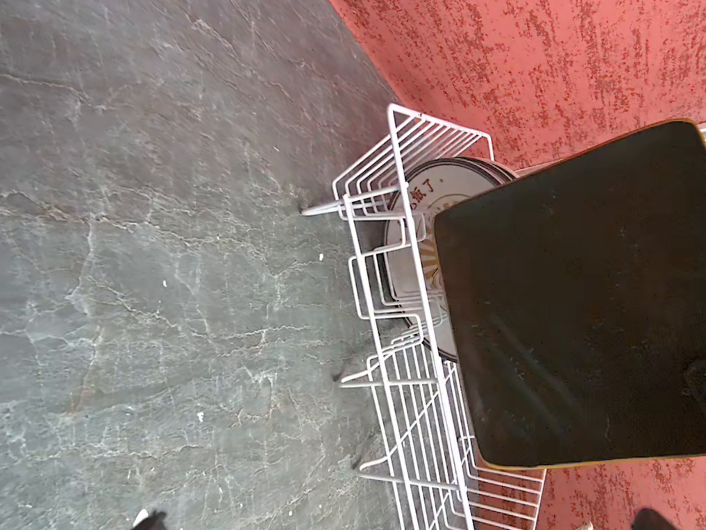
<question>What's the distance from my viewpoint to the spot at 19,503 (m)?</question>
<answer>0.218 m</answer>
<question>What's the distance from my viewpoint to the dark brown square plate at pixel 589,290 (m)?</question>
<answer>0.335 m</answer>
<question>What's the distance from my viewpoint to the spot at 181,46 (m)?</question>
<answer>0.338 m</answer>
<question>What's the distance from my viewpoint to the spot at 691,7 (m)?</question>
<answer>0.530 m</answer>
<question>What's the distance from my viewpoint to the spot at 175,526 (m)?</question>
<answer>0.278 m</answer>
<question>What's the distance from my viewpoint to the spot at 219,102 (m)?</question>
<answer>0.361 m</answer>
